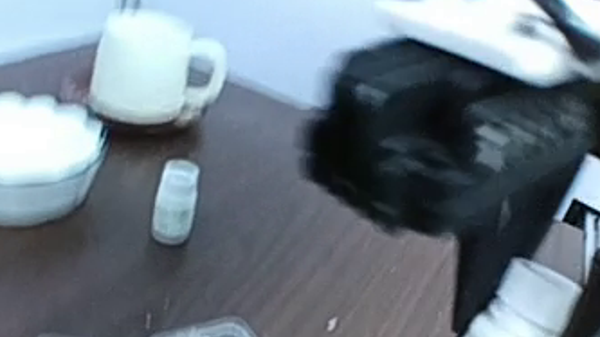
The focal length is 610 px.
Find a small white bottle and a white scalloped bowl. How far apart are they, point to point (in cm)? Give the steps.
Small white bottle: at (173, 213), depth ≈ 43.5 cm
White scalloped bowl: at (17, 159), depth ≈ 40.6 cm
Difference across the image ≈ 11.7 cm
Depth difference = 43.5 - 40.6 = 2.9 cm
Distance = sqrt(difference across the image^2 + depth difference^2) = sqrt(11.7^2 + 2.9^2) = 12.1 cm
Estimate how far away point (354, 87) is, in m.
0.093
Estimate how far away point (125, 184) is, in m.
0.501
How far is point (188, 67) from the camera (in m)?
0.612
